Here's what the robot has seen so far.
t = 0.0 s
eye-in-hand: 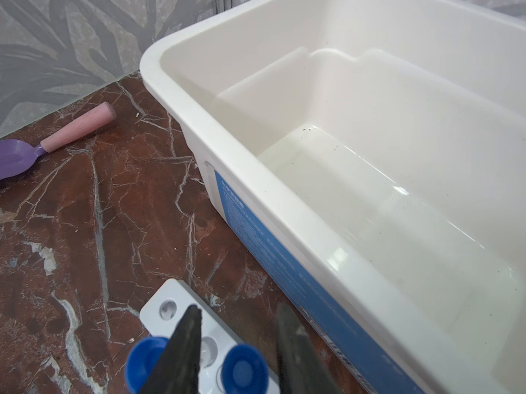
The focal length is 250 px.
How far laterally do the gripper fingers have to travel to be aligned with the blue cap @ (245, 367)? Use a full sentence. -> The horizontal offset in the image from the tool tip to the blue cap @ (245, 367) is 0.4 cm right.
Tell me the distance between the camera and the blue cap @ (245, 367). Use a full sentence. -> The distance between the lens and the blue cap @ (245, 367) is 6.9 cm.
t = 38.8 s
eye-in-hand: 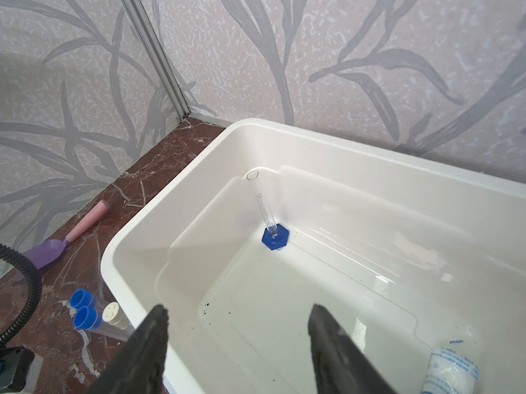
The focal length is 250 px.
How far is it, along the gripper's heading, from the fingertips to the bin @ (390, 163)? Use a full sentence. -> Ignoring sideways offset, the bin @ (390, 163) is ahead of the fingertips along the gripper's pointing direction by 13.9 cm.
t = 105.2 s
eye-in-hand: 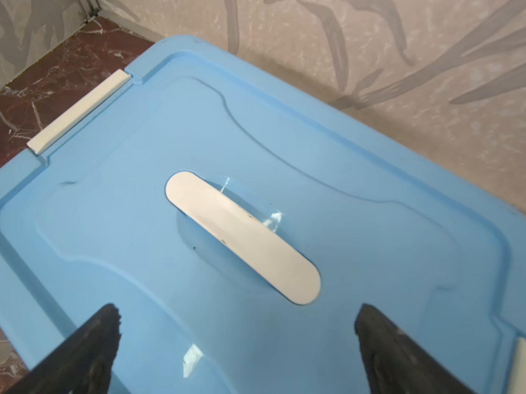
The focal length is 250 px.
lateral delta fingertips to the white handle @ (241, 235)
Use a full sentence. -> The arm's lateral step to align the jaws with the white handle @ (241, 235) is 0.5 cm right.
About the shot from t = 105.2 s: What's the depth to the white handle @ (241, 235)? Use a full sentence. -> Seen from the camera, the white handle @ (241, 235) lies at a depth of 15.7 cm.
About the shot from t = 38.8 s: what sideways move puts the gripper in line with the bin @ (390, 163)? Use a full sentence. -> The left/right gap between the gripper fingers and the bin @ (390, 163) measures 14.0 cm right.
